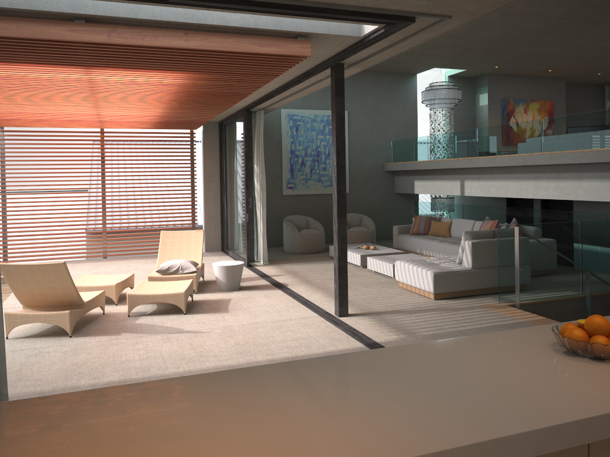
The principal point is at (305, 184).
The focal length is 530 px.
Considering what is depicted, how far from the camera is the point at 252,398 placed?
174 cm

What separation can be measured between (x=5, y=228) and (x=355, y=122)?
814 centimetres

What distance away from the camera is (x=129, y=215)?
11.5m

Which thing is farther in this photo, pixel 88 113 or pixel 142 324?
pixel 88 113

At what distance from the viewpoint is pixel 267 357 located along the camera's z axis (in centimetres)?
485

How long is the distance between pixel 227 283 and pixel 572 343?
20.1 ft

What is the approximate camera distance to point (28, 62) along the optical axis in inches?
197

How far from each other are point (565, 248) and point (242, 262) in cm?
450

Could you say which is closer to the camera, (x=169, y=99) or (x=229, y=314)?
(x=229, y=314)

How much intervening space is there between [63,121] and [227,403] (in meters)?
9.31

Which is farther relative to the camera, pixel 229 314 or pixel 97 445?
pixel 229 314

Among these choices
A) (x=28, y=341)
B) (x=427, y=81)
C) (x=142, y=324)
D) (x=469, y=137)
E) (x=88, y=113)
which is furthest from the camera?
(x=427, y=81)

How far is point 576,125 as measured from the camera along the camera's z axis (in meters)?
8.11

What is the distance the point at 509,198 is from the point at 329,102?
189 inches

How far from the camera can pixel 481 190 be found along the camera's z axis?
34.1 ft

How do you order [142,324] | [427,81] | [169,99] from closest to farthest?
[142,324], [169,99], [427,81]

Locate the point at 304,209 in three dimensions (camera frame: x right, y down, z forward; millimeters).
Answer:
(-22, 616, 12758)

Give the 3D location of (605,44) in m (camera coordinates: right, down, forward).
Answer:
(6.26, -2.92, 10.96)

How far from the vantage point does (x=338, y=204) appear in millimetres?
6092

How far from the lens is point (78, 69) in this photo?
17.5ft

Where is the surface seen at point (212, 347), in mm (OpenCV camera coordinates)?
(-906, 1600, 5147)

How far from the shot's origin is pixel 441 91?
43.8ft

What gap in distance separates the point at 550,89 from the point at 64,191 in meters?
16.3
